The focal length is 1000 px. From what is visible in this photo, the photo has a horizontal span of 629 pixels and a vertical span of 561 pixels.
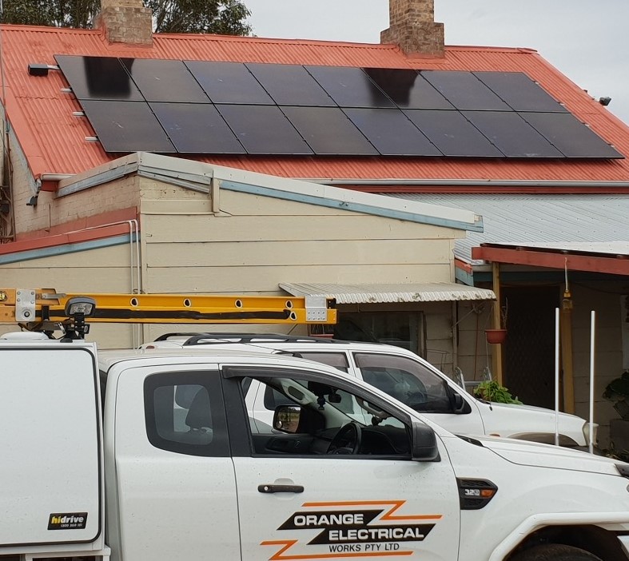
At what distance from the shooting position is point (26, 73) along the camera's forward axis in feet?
54.9

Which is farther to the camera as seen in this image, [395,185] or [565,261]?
[395,185]

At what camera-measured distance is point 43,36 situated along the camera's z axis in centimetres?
1819

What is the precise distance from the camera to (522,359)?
15.2m

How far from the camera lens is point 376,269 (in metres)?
12.1

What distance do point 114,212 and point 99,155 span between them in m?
3.30

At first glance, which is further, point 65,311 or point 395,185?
point 395,185

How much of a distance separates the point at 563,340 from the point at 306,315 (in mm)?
6654

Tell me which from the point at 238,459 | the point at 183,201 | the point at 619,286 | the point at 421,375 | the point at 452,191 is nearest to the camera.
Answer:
the point at 238,459

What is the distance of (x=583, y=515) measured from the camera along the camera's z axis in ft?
18.9

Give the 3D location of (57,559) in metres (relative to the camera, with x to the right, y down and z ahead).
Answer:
(-1.27, 1.38, 4.96)

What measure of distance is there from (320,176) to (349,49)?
5.49m

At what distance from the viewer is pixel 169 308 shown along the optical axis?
666 cm

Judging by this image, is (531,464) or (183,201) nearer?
(531,464)

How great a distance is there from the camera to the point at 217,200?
11305 mm

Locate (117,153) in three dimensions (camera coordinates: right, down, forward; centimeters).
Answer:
(-288, -187, 1463)

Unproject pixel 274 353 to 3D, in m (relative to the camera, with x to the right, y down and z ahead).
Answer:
(-0.26, 0.48, 6.53)

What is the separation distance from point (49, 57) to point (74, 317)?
1293 cm

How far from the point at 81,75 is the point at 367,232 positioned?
6905mm

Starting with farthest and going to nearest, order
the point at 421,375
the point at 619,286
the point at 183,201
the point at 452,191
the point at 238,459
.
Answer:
the point at 452,191
the point at 619,286
the point at 183,201
the point at 421,375
the point at 238,459

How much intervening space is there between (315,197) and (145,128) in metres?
4.26

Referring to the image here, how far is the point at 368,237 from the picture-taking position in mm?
12031

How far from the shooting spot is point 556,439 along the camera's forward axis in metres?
8.66
